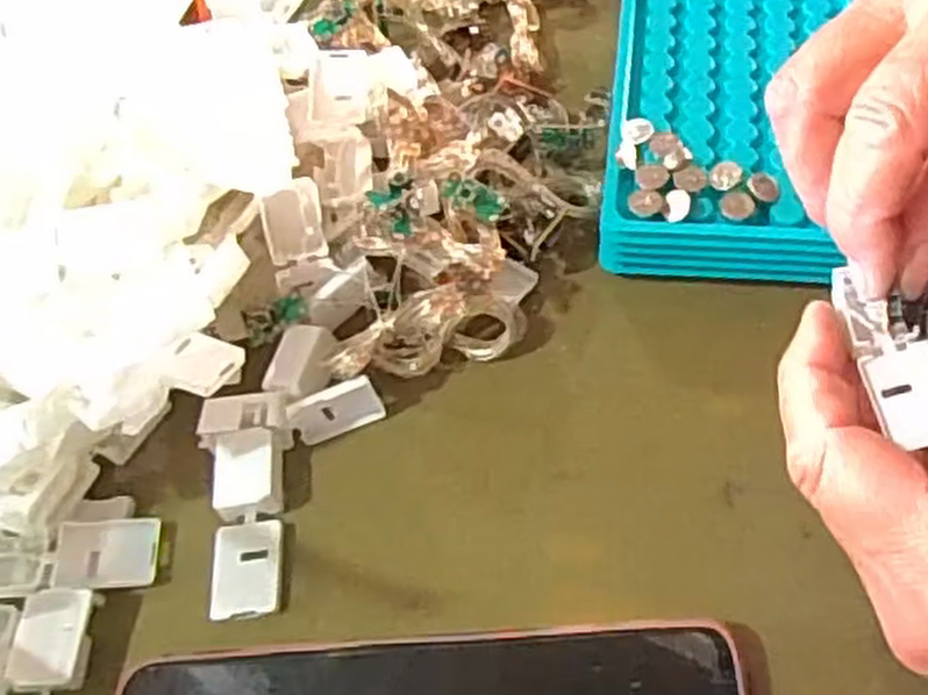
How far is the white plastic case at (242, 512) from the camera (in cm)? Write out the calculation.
Opposite edges: (248, 428), (246, 620)
True size ≈ 5.8 cm
Size in the image = sqrt((248 - 246)^2 + (620 - 428)^2) = 192 px
Focal length ≈ 920 px
Distance from the camera = focal length * true size / size in the image = 920 * 5.8 / 192 = 27.8 cm
